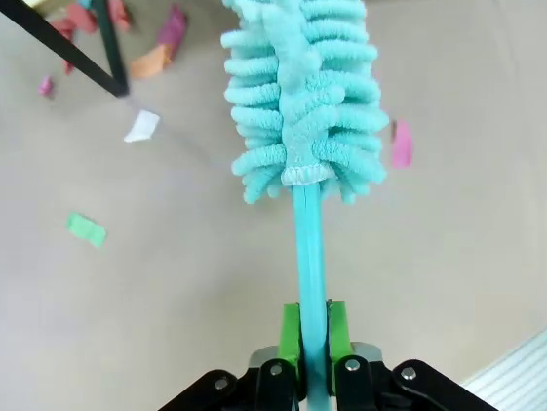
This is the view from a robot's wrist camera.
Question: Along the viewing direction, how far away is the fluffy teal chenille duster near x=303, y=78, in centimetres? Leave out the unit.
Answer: 11.6

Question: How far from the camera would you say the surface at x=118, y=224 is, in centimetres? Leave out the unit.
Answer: 28.6

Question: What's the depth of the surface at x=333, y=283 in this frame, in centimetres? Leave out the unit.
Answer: 29.8

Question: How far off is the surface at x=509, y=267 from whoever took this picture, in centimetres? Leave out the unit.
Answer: 30.9

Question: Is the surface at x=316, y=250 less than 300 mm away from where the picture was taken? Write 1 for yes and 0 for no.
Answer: 1

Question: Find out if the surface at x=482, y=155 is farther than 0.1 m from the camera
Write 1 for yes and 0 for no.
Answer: 1

